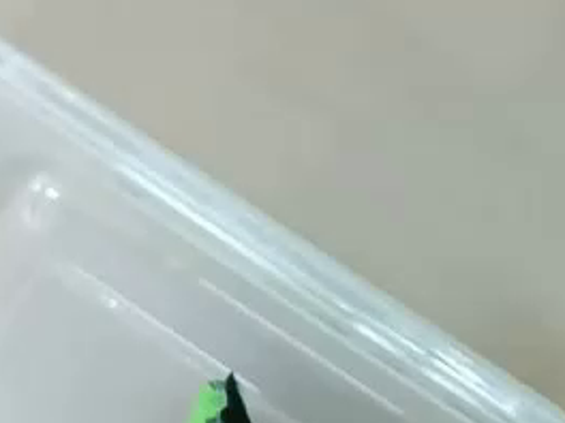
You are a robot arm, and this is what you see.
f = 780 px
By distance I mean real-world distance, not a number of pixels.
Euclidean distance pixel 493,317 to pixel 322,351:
6 cm
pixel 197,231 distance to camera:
25 cm
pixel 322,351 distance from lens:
25 cm
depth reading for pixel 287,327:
25 cm
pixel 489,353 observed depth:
24 cm
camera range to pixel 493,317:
24 cm
